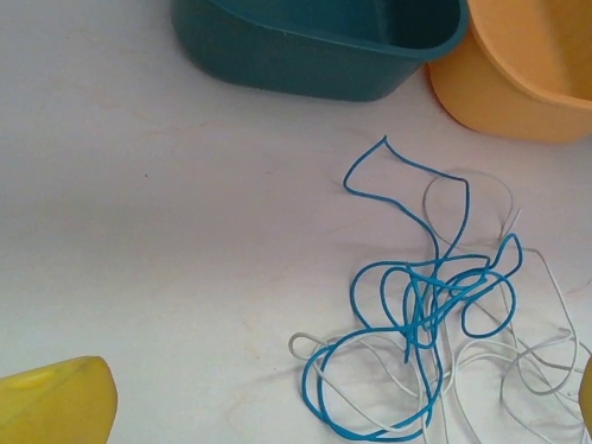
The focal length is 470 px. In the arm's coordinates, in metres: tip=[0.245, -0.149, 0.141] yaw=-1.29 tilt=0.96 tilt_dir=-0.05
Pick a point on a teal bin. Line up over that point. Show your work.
Teal bin: at (292, 40)
Going straight down, the gripper lands at: (221, 404)
Gap right in the image ≈ 0.005 m
Gap up in the image ≈ 0.151 m
Image right, in the arm's axes = (cos(yaw), sin(yaw)) = (cos(-1.29), sin(-1.29)) = (0.277, -0.961)
Image up, in the arm's axes = (-sin(yaw), cos(yaw)) = (0.961, 0.277)
Move = gap right × image right + gap up × image up = 0.005 × (0.277, -0.961) + 0.151 × (0.961, 0.277) = (0.146, 0.037) m
New position = tip + move = (0.245, -0.149) + (0.146, 0.037) = (0.391, -0.112) m
Distance to move = √(0.146² + 0.037²) = 0.151 m
Lined up before the move (within 0.02 m)? 0.151 ≥ 0.02, so no
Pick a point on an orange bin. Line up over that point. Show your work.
Orange bin: at (516, 100)
Going straight down, the gripper lands at: (221, 404)
Gap right in the image ≈ 0.145 m
Gap up in the image ≈ 0.164 m
Image right, in the arm's axes = (cos(yaw), sin(yaw)) = (cos(-1.29), sin(-1.29)) = (0.277, -0.961)
Image up, in the arm's axes = (-sin(yaw), cos(yaw)) = (0.961, 0.277)
Move = gap right × image right + gap up × image up = 0.145 × (0.277, -0.961) + 0.164 × (0.961, 0.277) = (0.198, -0.094) m
New position = tip + move = (0.245, -0.149) + (0.198, -0.094) = (0.443, -0.243) m
Distance to move = √(0.198² + (-0.094)²) = 0.219 m
Lined up before the move (within 0.02 m)? 0.219 ≥ 0.02, so no
